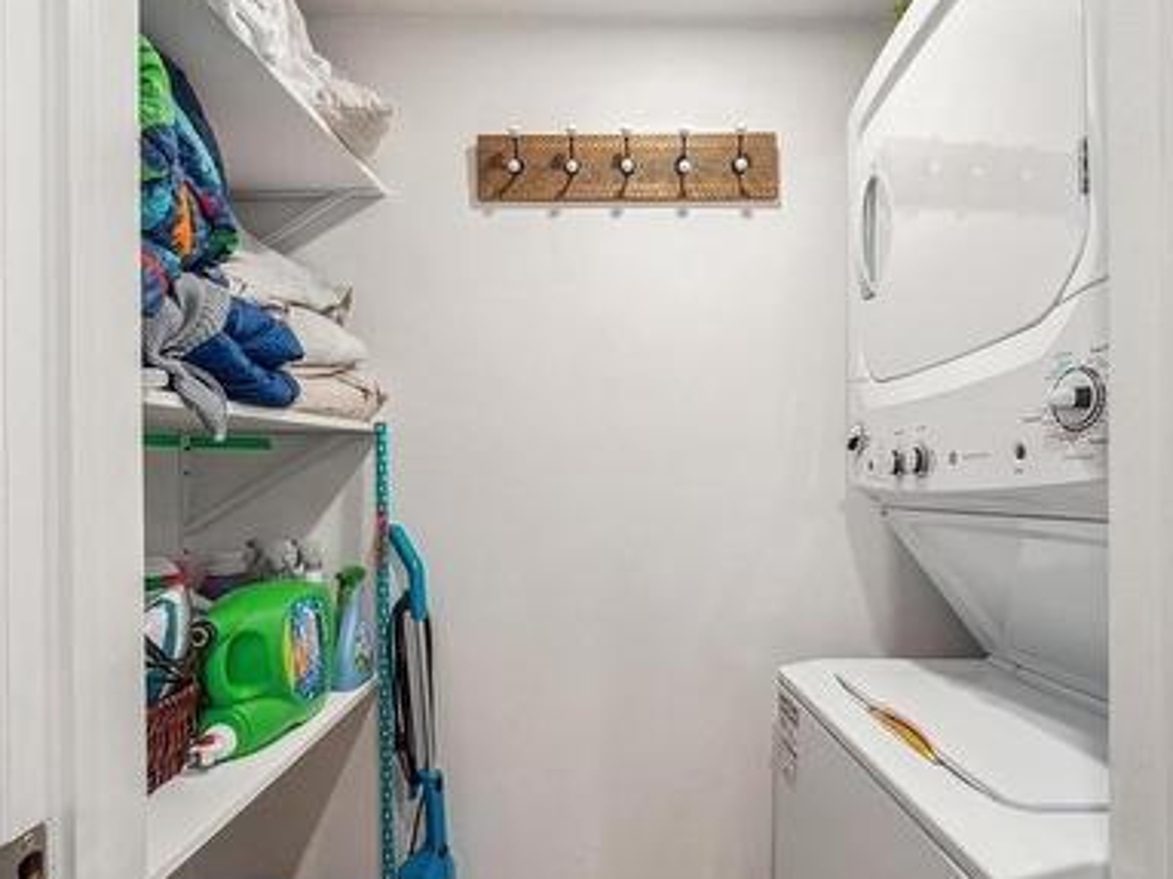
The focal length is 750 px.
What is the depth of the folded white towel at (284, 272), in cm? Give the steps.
Edge pixels: (230, 255), (347, 315)
Actual size ~ 25.3 cm
Size in pixels = sqrt((347 - 230)**2 + (315 - 255)**2) = 131 px
Depth = focal length * actual size / size in pixels = 750 * 25.3 / 131 = 144.8 cm
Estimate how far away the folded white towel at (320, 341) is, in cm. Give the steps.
Edge pixels: (284, 319), (366, 347)
Actual size ~ 17.2 cm
Size in pixels = sqrt((366 - 284)**2 + (347 - 319)**2) = 87 px
Depth = focal length * actual size / size in pixels = 750 * 17.2 / 87 = 148.3 cm
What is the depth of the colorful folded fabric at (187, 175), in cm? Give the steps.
Edge pixels: (143, 35), (148, 315)
Actual size ~ 35.8 cm
Size in pixels = sqrt((148 - 143)**2 + (315 - 35)**2) = 280 px
Depth = focal length * actual size / size in pixels = 750 * 35.8 / 280 = 95.9 cm
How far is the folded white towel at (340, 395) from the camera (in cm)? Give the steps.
Edge pixels: (296, 398), (386, 400)
Actual size ~ 18.6 cm
Size in pixels = sqrt((386 - 296)**2 + (400 - 398)**2) = 90 px
Depth = focal length * actual size / size in pixels = 750 * 18.6 / 90 = 155.0 cm
